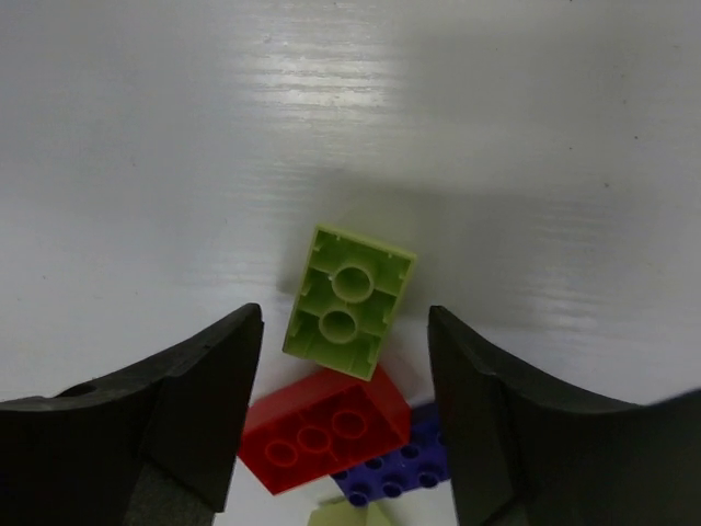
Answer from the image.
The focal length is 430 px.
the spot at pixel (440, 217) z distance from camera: 6 inches.
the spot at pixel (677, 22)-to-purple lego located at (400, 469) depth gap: 2 inches.
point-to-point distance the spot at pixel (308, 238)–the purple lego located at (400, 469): 4 inches.
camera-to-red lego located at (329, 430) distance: 6 inches.
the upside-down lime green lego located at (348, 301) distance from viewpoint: 5 inches.
